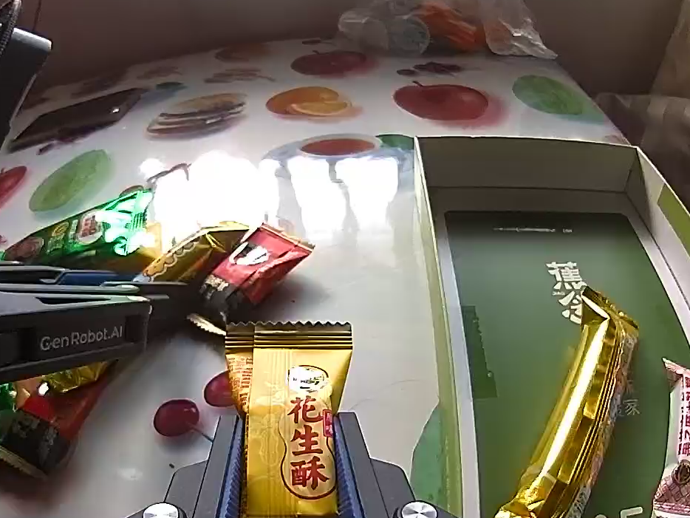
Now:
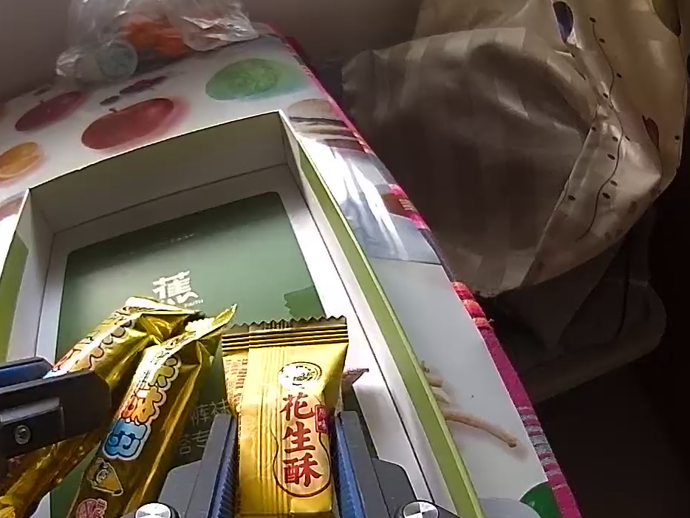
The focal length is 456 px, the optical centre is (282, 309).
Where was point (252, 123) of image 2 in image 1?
[611, 151]
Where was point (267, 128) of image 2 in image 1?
[622, 159]
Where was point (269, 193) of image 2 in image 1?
[617, 214]
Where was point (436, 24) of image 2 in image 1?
[672, 86]
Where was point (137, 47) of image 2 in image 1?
[431, 30]
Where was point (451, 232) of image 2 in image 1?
hidden
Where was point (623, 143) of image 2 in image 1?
out of view
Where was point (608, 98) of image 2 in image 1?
out of view
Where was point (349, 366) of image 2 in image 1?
out of view
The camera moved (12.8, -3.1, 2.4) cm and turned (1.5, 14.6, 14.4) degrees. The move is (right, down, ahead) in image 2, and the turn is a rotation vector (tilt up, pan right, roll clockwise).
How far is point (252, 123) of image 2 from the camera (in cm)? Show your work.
In image 1: (611, 151)
Lens distortion: too large to triangulate
Depth by eye ≈ 22.6 cm
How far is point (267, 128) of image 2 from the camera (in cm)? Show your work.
In image 1: (622, 159)
Lens distortion: too large to triangulate
Depth by eye ≈ 23.0 cm
